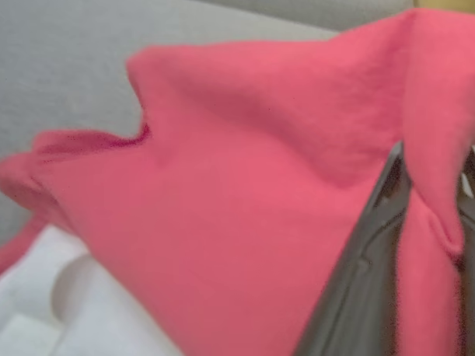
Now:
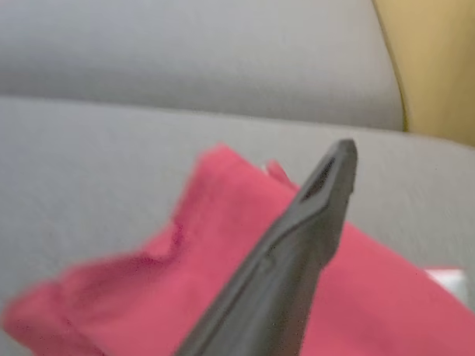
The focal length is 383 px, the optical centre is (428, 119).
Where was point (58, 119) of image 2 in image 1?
out of view
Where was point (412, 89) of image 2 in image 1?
[427, 6]
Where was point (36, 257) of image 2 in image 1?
[47, 117]
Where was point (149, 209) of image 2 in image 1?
hidden
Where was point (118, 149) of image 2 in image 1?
[127, 26]
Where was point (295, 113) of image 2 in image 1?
[306, 17]
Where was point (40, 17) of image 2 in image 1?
out of view
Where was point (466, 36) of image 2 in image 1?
out of view
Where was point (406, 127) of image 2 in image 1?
hidden
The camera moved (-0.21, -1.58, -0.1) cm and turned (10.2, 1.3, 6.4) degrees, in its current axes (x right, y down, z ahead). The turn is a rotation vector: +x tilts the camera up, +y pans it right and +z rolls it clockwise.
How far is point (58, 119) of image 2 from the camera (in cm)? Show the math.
Same point in image 1: out of view, so can't triangulate
Depth ≈ 29.3 cm
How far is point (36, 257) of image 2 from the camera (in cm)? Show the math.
Same point in image 1: (47, 117)
Lens distortion: too large to triangulate
Depth ≈ 19.3 cm
